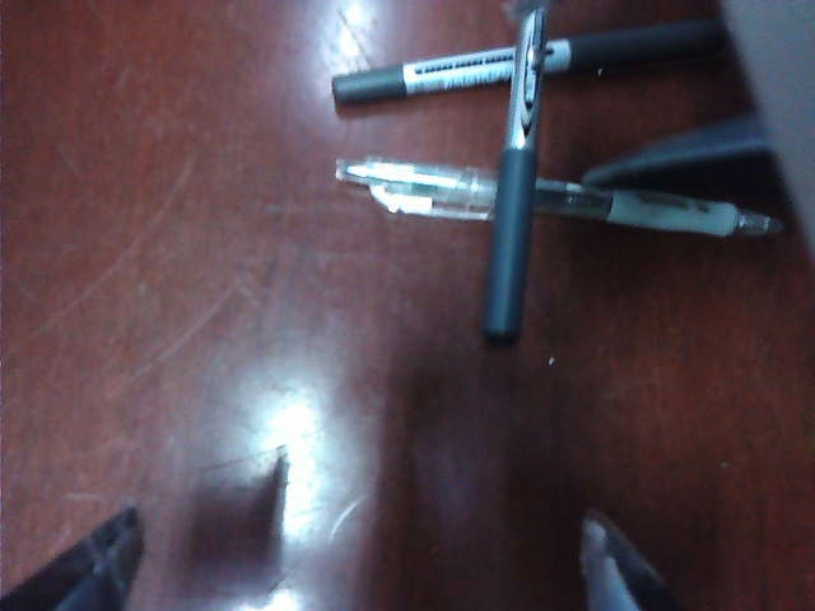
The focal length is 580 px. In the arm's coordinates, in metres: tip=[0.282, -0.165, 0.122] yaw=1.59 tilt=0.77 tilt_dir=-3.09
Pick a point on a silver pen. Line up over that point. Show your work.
Silver pen: pixel (437, 191)
Spot straight below the gripper: (393, 504)
Gap right in the picture ≈ 0.012 m
Gap up in the picture ≈ 0.095 m
Picture right, in the arm's axes = (cos(yaw), sin(yaw)) = (cos(1.59), sin(1.59)) = (-0.019, 1.000)
Picture up, in the arm's axes = (-sin(yaw), cos(yaw)) = (-1.000, -0.019)
Move = gap right × picture right + gap up × picture up = 0.012 × (-0.019, 1.000) + 0.095 × (-1.000, -0.019) = (-0.095, 0.010) m
Target = tip + move = (0.282, -0.165) + (-0.095, 0.010) = (0.187, -0.155) m
Distance to move = √((-0.095)² + 0.010²) = 0.096 m
Lined up before moving (within 0.02 m)? 0.096 ≥ 0.02, so no
